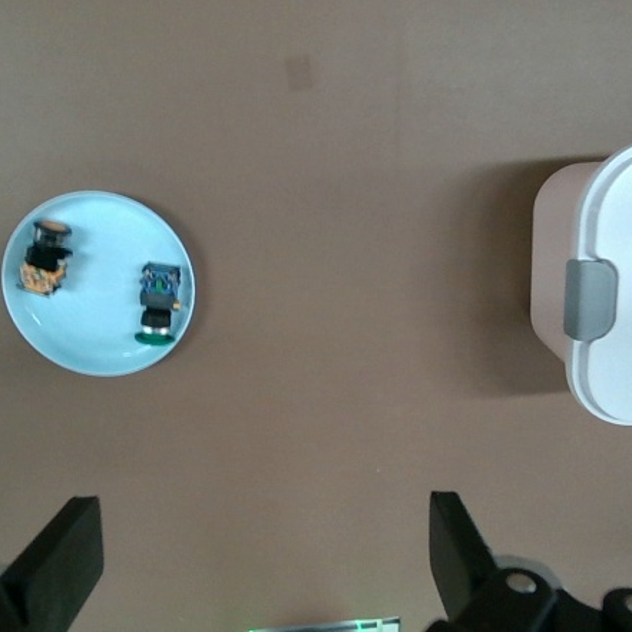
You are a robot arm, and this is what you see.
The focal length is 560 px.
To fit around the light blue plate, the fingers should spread 18.6 centimetres.
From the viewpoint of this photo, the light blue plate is 56.0 centimetres away.
